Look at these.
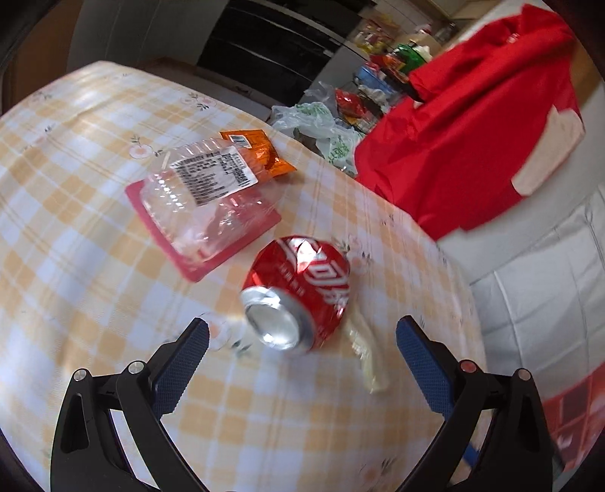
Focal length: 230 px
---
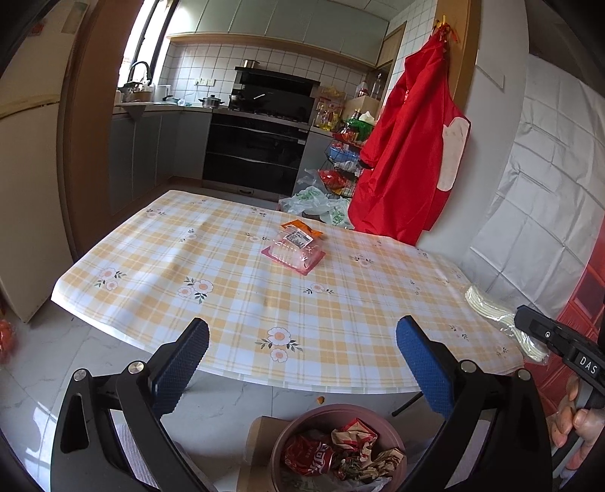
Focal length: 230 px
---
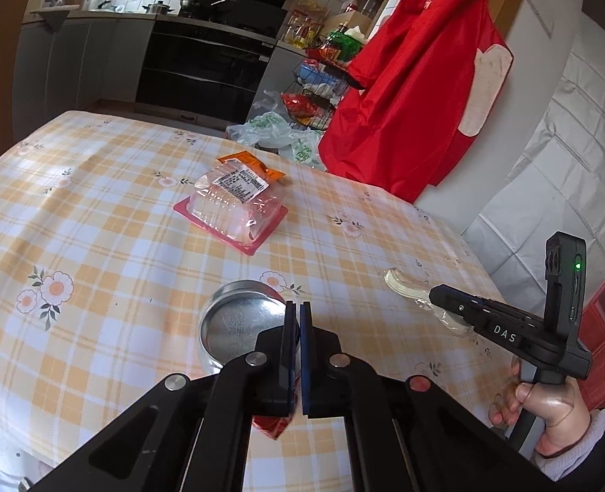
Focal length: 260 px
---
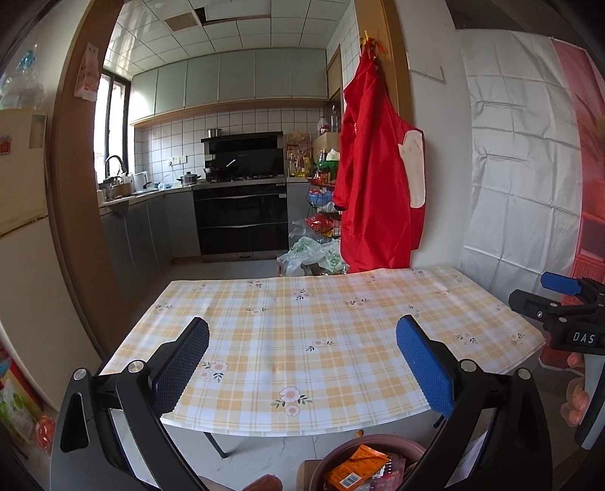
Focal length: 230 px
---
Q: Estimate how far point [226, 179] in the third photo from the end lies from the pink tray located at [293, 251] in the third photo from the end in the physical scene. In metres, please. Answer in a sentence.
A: The vector from the pink tray located at [293, 251] in the third photo from the end to point [226, 179] in the third photo from the end has a length of 1.848 m.
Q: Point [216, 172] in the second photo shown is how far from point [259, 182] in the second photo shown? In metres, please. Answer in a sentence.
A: distance from point [259, 182] in the second photo shown to point [216, 172] in the second photo shown is roughly 0.448 m
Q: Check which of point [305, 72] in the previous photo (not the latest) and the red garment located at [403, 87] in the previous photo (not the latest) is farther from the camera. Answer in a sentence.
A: Of point [305, 72] in the previous photo (not the latest) and the red garment located at [403, 87] in the previous photo (not the latest), the one sitting further away is point [305, 72] in the previous photo (not the latest).
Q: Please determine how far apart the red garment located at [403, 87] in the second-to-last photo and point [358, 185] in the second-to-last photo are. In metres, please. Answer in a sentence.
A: The straight-line distance between the red garment located at [403, 87] in the second-to-last photo and point [358, 185] in the second-to-last photo is 0.273 m.
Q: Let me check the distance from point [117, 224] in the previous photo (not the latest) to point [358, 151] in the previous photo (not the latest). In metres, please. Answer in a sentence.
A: Measured in 3D, the distance from point [117, 224] in the previous photo (not the latest) to point [358, 151] in the previous photo (not the latest) is 0.562 m.
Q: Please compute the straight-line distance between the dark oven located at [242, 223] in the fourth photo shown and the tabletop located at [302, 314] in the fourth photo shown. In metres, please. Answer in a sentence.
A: As the crow flies, the dark oven located at [242, 223] in the fourth photo shown to the tabletop located at [302, 314] in the fourth photo shown is 1.699 m.
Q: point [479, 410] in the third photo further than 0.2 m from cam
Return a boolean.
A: True
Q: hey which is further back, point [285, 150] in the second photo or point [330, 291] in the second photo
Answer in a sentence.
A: When point [285, 150] in the second photo and point [330, 291] in the second photo are compared by camera distance, the farther is point [285, 150] in the second photo.
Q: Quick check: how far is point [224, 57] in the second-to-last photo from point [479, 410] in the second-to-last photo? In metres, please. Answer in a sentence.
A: The distance separating point [224, 57] in the second-to-last photo and point [479, 410] in the second-to-last photo is roughly 2.072 m.
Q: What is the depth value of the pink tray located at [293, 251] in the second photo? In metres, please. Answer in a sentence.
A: The distance between the camera and the pink tray located at [293, 251] in the second photo comes out to 0.540 m.
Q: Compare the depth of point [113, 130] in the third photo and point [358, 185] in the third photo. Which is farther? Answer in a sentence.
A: Between point [358, 185] in the third photo and point [113, 130] in the third photo, the one that lies farther from the camera is point [358, 185] in the third photo.
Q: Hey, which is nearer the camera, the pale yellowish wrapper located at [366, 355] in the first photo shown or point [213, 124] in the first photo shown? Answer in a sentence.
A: Weighing the pale yellowish wrapper located at [366, 355] in the first photo shown against point [213, 124] in the first photo shown for camera distance, the nearer is the pale yellowish wrapper located at [366, 355] in the first photo shown.
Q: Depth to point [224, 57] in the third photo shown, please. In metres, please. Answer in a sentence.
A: Along the camera's viewing axis, point [224, 57] in the third photo shown is 1.391 m out.
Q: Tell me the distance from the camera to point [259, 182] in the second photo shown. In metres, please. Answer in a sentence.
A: The picture puts point [259, 182] in the second photo shown at a depth of 2.133 m.
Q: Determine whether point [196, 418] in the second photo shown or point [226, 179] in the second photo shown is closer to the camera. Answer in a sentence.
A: Of the two, point [196, 418] in the second photo shown and point [226, 179] in the second photo shown, the one nearest the camera is point [196, 418] in the second photo shown.
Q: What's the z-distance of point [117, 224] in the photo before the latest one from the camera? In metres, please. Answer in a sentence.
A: Measured from the camera, point [117, 224] in the photo before the latest one is 0.249 m away.
